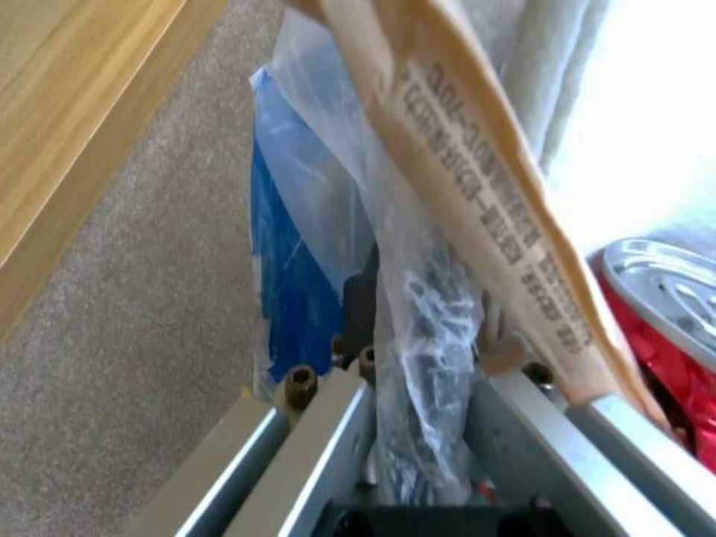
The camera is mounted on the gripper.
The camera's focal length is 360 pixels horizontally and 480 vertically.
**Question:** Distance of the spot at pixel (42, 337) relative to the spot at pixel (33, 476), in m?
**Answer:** Approximately 0.099 m.

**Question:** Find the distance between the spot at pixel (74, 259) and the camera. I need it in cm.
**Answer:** 37.4 cm.

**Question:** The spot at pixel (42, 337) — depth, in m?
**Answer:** Maybe 0.356 m.

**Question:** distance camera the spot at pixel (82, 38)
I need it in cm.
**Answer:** The depth is 32.1 cm.

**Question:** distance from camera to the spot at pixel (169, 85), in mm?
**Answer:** Close to 420 mm.

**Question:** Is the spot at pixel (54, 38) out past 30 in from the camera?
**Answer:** no

